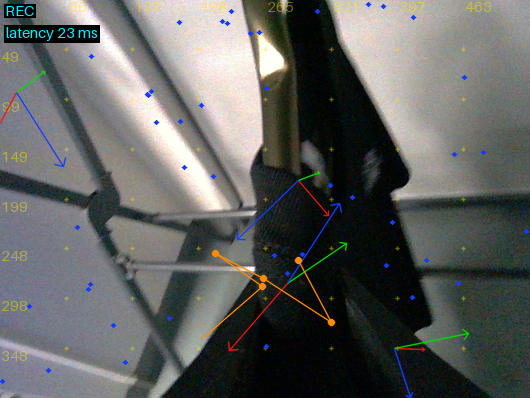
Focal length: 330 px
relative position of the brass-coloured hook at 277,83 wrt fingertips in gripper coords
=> left by 0 inches, then up by 2 inches, then forward by 0 inches
